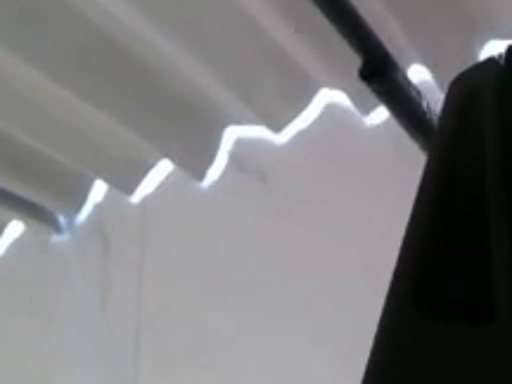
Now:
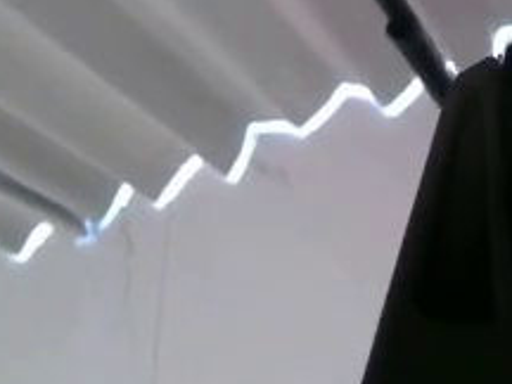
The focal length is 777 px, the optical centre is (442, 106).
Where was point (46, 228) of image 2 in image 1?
[19, 225]
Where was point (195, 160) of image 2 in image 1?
[168, 163]
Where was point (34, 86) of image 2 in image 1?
[1, 86]
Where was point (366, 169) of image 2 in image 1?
[347, 165]
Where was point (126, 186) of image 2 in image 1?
[100, 182]
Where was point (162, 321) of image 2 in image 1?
[142, 321]
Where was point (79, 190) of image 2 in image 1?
[51, 187]
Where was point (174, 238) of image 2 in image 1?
[151, 237]
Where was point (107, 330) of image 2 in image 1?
[87, 330]
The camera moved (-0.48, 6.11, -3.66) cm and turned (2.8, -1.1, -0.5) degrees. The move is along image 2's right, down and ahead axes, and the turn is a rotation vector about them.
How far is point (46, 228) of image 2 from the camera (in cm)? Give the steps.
Match in image 1: (19, 225)
Lens distortion: small
With the camera's turn undone = (19, 225) rotated by (-2.8, 1.1, 0.5) degrees = (33, 259)
Disparity in y = 259 - 228 = 31 px
Pixels from centre = 259 - 106 = 153 px
Depth = (focal length * move down - pixels from centre * move ahead) / disparity = (777 * 6.11 - 153 * (-3.66)) / 31 = (4747.47 - (-559.98)) / 31 = 5307.45 / 31 = 171.2 cm
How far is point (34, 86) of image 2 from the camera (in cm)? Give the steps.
Match in image 1: (1, 86)
Lens distortion: too large to triangulate
Depth by eye: about 139.5 cm
